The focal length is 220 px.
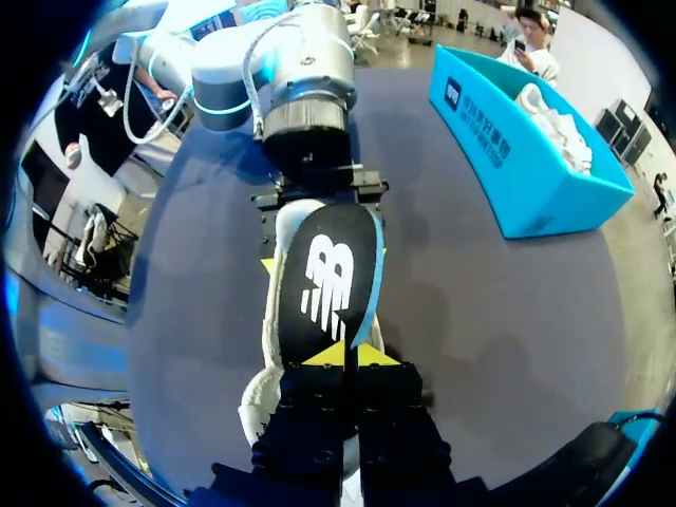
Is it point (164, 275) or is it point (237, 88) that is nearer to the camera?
point (237, 88)

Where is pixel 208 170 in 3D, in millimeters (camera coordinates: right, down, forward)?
(-281, -174, 342)

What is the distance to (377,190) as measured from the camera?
19.3 cm

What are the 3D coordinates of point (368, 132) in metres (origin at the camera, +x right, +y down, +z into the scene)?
(0.026, -0.220, 0.340)

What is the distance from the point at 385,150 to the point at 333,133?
216 mm

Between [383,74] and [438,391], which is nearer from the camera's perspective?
[438,391]

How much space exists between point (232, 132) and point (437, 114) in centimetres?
44.2

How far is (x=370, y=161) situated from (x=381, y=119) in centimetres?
12.4

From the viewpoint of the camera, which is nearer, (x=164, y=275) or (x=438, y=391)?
(x=438, y=391)

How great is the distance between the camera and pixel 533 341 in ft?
0.64

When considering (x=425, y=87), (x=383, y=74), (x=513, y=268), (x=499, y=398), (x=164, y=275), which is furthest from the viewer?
(x=383, y=74)

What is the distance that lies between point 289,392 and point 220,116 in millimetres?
333

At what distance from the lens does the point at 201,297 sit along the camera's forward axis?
247 millimetres

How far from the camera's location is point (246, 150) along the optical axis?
0.35 metres

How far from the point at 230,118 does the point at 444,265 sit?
1.149ft

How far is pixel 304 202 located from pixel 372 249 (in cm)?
5.9

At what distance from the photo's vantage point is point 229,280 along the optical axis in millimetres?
254

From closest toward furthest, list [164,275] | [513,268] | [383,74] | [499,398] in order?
[499,398] < [513,268] < [164,275] < [383,74]

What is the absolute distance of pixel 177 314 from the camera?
0.785ft

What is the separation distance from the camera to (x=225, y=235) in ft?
0.92

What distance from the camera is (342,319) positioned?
4.35 inches

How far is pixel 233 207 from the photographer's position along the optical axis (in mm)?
297

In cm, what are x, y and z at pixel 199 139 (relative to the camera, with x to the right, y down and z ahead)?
(-38.7, -30.2, 40.1)
